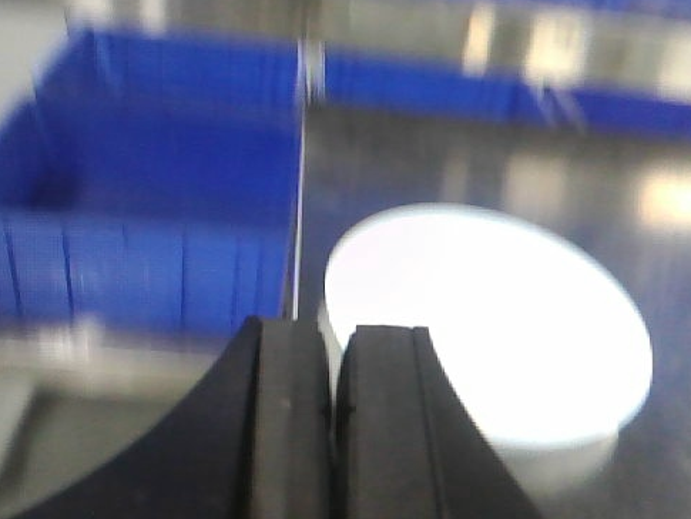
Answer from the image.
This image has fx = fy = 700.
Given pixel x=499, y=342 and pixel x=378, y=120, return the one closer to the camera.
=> pixel x=499, y=342
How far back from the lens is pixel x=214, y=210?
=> 1132 millimetres
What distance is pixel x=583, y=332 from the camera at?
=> 431 millimetres
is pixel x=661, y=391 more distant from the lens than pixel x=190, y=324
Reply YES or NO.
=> NO
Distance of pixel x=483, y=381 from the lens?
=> 396 millimetres
